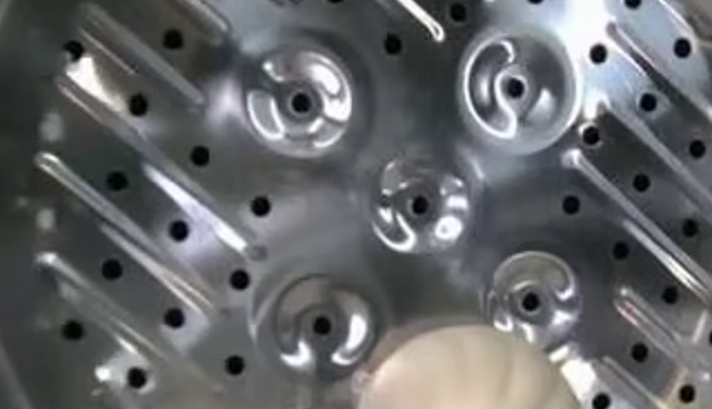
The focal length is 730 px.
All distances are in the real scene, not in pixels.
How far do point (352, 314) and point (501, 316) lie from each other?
0.052 metres

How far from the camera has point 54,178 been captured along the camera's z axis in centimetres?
24.0

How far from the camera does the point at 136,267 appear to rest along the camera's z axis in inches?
9.50

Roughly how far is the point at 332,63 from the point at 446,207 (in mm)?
61

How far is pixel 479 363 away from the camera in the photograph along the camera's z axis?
0.768 ft

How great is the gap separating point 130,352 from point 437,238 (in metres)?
0.107

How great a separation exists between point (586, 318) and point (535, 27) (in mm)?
103

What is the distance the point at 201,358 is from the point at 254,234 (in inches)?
1.75

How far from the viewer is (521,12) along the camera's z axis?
0.826 ft

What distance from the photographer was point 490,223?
0.818 ft

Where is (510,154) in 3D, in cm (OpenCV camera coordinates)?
(5.4, -1.7, 25.0)

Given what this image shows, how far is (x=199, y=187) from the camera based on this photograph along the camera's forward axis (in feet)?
0.798

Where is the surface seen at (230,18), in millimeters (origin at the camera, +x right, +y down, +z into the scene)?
(-39, -59, 244)

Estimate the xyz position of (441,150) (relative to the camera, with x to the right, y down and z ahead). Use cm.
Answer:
(3.0, -1.8, 24.9)

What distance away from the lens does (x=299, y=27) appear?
24.6 centimetres

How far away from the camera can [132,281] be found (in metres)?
0.241

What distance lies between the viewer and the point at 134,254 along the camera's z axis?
0.241m

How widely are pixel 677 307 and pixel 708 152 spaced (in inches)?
2.28
